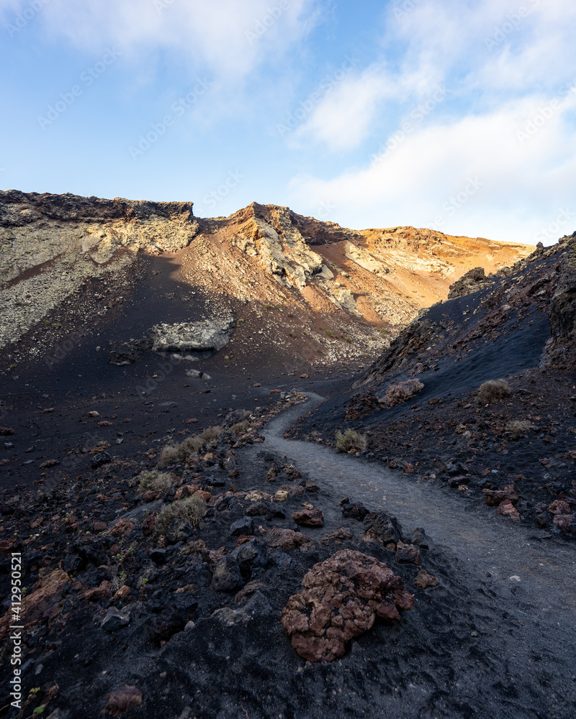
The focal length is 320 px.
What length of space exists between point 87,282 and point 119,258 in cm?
625

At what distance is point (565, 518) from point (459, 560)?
211cm

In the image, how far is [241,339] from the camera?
1483 inches

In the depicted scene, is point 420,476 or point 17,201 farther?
point 17,201

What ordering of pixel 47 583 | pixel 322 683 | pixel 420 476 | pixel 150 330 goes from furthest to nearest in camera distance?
pixel 150 330 → pixel 420 476 → pixel 47 583 → pixel 322 683

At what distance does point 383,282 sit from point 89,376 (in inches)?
2127

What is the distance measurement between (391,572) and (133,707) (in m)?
2.42

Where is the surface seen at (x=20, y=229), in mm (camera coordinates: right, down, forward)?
(-34109, -16664, 40750)

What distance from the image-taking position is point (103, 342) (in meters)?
32.4

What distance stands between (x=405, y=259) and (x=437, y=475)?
73938 mm

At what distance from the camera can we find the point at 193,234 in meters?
50.1

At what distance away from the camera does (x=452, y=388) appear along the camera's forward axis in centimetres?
1219

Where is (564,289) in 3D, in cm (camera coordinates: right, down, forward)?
(947, -240, 1093)

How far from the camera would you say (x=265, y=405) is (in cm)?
2116

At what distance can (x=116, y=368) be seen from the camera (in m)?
29.8

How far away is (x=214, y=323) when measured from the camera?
3734 centimetres

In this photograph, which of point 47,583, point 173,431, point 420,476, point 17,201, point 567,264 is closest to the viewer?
point 47,583

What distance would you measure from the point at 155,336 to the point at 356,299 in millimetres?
35037

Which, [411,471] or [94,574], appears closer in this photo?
[94,574]

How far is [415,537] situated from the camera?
15.1 ft

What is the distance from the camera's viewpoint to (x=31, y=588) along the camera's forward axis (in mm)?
4680

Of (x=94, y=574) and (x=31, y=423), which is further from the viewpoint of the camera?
(x=31, y=423)

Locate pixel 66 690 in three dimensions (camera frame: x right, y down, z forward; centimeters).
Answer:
(-177, 264, 255)
